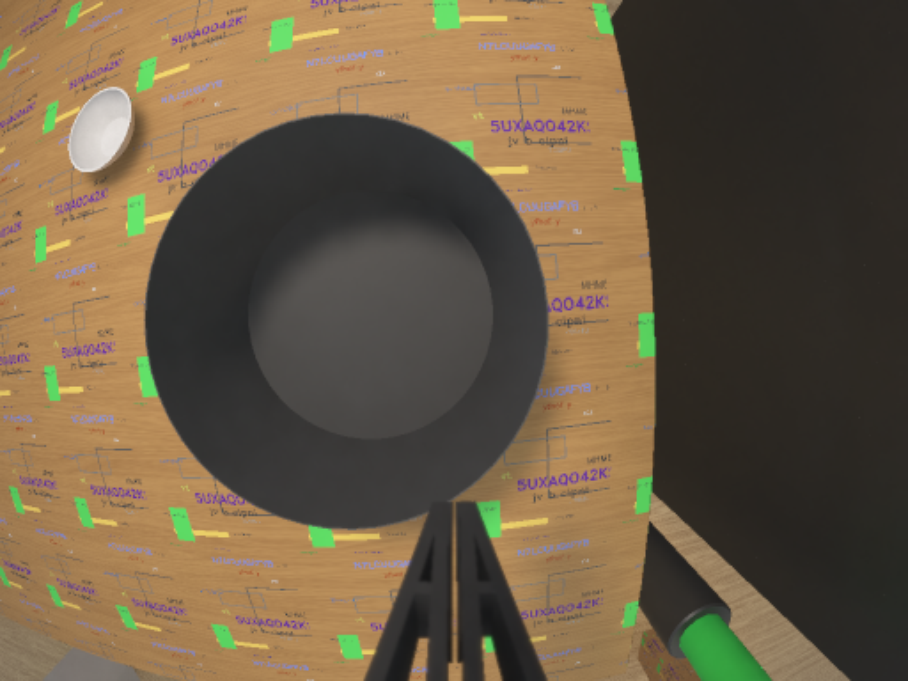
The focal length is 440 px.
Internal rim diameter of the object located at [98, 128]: 0.083 m
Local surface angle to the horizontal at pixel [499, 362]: 83°
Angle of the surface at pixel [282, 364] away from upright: 90°
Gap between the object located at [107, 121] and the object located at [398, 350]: 0.176 m
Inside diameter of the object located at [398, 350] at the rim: 0.226 m
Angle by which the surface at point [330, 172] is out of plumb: 7°
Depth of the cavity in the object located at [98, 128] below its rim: 0.029 m
